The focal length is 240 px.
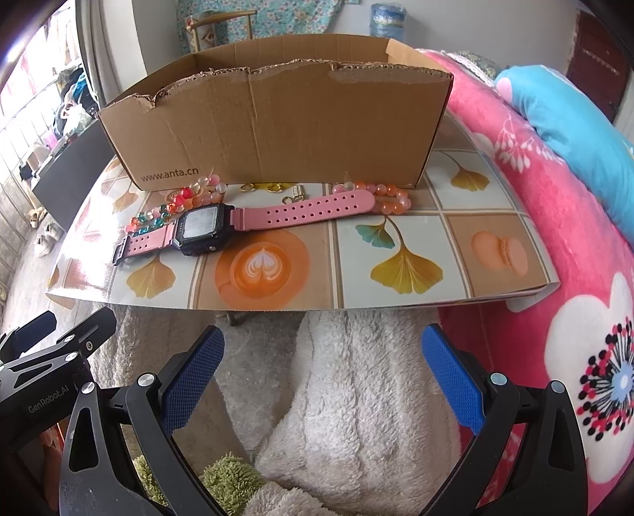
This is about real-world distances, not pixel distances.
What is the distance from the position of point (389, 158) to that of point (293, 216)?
0.297 feet

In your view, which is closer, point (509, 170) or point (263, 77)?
point (263, 77)

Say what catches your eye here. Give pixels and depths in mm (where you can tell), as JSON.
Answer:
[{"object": "tiled-pattern tabletop", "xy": [495, 222], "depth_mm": 178}, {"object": "torn brown cardboard box", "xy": [285, 119], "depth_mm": 155}, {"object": "peach-bead bracelet", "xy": [390, 199]}, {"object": "multicoloured glass-bead bracelet", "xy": [167, 212]}]

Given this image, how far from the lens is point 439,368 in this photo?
0.090 m

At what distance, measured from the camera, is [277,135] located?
167mm

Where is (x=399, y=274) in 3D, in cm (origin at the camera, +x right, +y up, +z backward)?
(5.1, -0.9, -15.8)

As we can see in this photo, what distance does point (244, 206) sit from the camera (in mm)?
196

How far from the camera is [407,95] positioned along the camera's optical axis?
13.0cm

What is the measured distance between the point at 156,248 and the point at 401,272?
189 millimetres

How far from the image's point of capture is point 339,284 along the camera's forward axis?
0.157m

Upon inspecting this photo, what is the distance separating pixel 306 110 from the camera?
0.149m

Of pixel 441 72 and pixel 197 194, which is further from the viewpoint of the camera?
pixel 197 194

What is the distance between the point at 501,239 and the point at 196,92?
269 mm

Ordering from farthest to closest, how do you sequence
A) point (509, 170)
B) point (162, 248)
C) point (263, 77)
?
point (509, 170), point (162, 248), point (263, 77)

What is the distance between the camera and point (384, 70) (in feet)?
0.382

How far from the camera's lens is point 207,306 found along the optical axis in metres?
0.150

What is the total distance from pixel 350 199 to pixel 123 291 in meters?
0.208

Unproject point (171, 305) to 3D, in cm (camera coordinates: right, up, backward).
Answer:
(-11.1, -3.2, -15.0)
